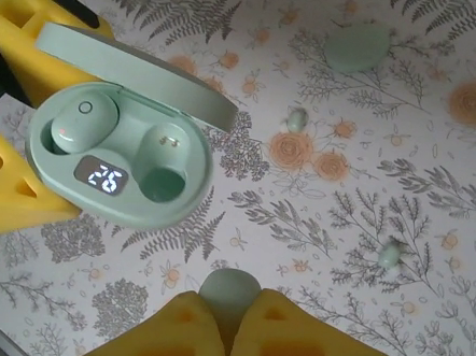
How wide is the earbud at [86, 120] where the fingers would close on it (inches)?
0.8 in

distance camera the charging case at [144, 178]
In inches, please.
4.9 in

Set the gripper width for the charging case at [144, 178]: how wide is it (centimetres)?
5.7 cm

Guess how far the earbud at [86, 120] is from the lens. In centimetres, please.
12.4 cm

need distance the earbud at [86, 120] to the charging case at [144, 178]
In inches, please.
0.9 in

